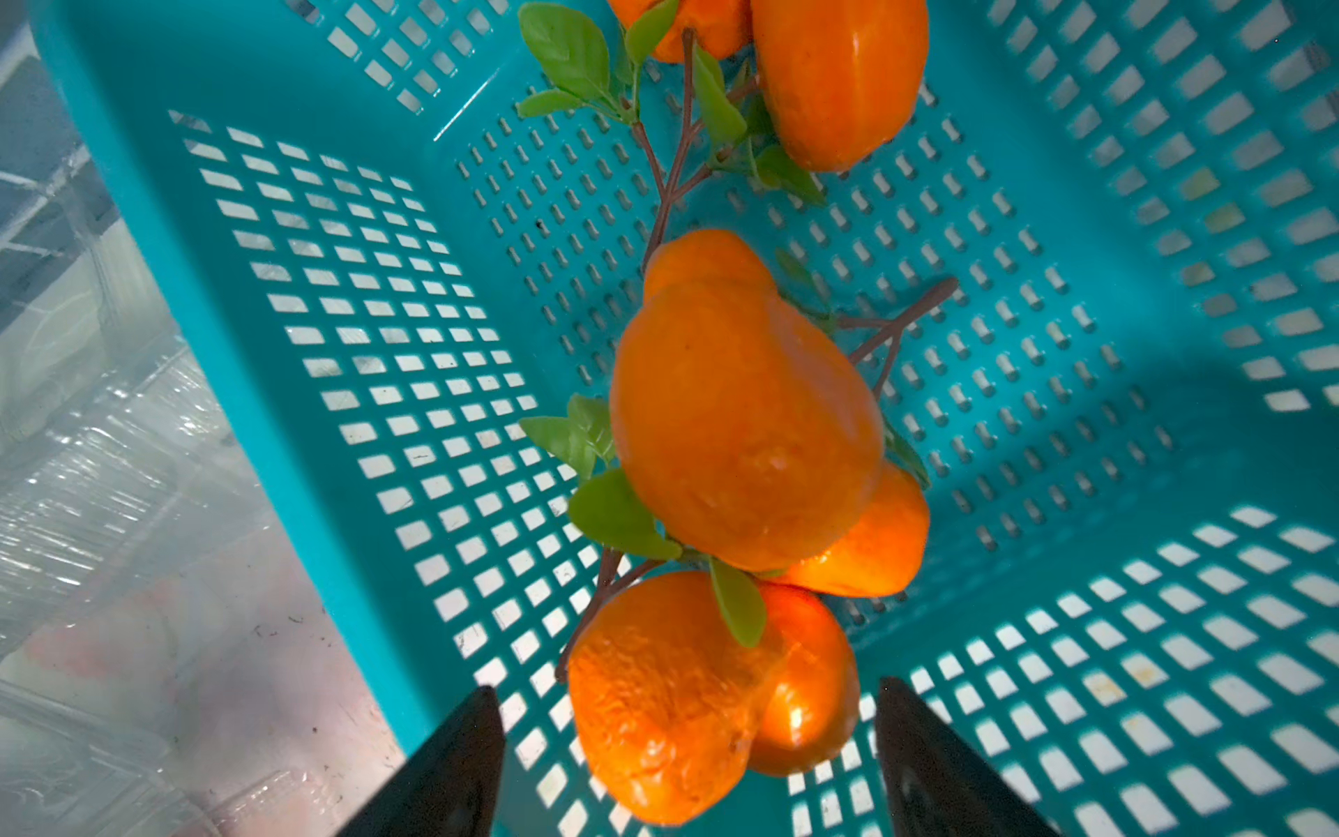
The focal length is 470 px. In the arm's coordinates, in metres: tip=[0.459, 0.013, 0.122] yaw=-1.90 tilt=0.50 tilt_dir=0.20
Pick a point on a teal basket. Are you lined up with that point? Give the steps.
Teal basket: at (291, 363)
Spot straight below the gripper: (698, 652)
Gap right in the image ≈ -0.111 m
Gap up in the image ≈ 0.066 m
Image right, in the arm's axes = (cos(yaw), sin(yaw)) = (cos(-1.90), sin(-1.90)) = (-0.323, -0.946)
Image up, in the arm's axes = (-sin(yaw), cos(yaw)) = (0.946, -0.323)
Move = gap right · image right + gap up · image up = -0.111 · (-0.323, -0.946) + 0.066 · (0.946, -0.323) = (0.098, 0.084) m
Goal = tip + move = (0.459, 0.013) + (0.098, 0.084) = (0.557, 0.097) m
Distance to move = √(0.098² + 0.084²) = 0.129 m
Lined up (within 0.02 m)? 0.129 ≥ 0.02, so no
